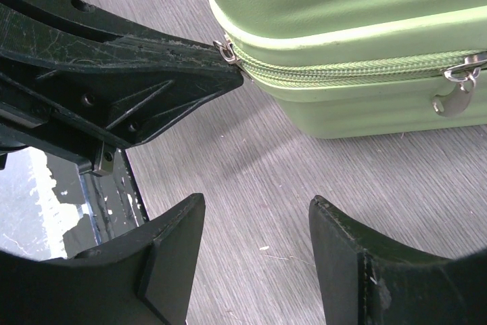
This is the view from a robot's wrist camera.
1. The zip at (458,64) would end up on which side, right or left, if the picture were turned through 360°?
right
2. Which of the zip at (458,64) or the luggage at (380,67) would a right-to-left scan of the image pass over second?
the luggage
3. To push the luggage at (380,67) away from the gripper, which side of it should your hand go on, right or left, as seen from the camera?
left
